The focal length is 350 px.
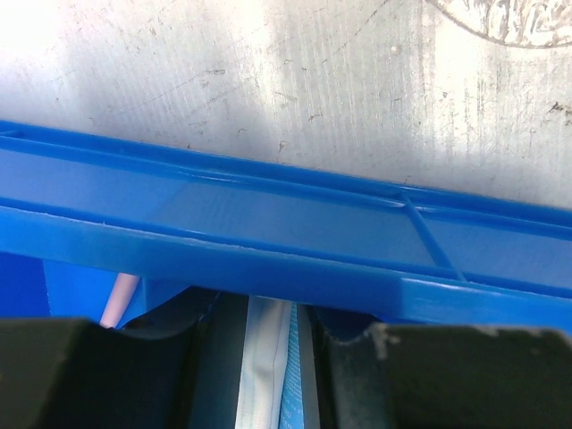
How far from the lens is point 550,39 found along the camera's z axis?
12.1 centimetres

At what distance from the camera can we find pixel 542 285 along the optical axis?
9.0 centimetres

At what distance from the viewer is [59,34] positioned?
5.35 inches

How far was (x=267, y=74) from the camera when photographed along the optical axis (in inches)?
5.32

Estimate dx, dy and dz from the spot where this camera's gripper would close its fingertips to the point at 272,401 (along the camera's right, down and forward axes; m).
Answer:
(-0.001, 0.075, 0.027)

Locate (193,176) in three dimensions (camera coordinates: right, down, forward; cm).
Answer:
(-3.2, -1.5, 12.5)

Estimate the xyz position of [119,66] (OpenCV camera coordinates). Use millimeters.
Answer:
(-66, -61, 139)

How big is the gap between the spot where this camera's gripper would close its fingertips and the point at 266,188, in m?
0.04

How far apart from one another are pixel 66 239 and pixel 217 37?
0.09m

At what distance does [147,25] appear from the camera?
0.13m

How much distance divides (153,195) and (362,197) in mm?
72

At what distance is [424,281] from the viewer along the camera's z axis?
0.08 metres

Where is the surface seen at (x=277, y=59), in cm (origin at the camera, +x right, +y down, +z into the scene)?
(-0.3, -6.0, 13.3)

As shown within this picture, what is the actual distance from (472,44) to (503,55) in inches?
0.48

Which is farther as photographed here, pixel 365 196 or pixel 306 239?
pixel 365 196

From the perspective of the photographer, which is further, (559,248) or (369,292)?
(559,248)

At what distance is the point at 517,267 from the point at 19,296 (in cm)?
20.6

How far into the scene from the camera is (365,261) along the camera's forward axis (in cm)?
9.0

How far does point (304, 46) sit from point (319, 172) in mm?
48

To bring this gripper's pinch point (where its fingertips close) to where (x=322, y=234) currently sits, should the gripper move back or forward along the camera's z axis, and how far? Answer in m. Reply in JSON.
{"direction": "back", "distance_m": 0.049}

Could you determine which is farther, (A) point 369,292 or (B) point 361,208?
(B) point 361,208

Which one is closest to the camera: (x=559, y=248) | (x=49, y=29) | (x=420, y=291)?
(x=420, y=291)

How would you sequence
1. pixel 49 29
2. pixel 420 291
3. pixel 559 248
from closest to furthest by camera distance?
1. pixel 420 291
2. pixel 559 248
3. pixel 49 29

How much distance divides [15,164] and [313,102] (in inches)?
4.19

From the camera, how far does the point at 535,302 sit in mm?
78

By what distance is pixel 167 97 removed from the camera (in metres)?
0.14

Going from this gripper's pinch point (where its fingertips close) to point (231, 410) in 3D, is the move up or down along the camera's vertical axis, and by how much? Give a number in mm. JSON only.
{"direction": "down", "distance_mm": 42}
